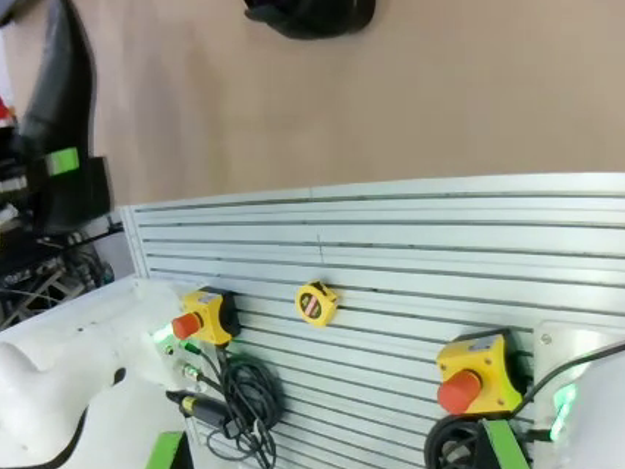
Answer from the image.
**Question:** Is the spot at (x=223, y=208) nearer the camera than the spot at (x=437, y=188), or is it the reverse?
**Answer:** The spot at (x=437, y=188).

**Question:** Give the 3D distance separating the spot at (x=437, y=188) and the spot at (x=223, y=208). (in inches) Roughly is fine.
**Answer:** Roughly 15 inches.

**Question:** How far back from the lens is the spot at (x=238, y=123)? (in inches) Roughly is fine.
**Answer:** Roughly 21 inches.

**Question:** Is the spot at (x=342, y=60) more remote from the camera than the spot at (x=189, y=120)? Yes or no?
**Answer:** No.

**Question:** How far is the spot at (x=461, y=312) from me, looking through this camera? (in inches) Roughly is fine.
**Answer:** Roughly 24 inches.

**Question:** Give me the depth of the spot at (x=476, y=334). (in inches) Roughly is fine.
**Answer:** Roughly 23 inches.

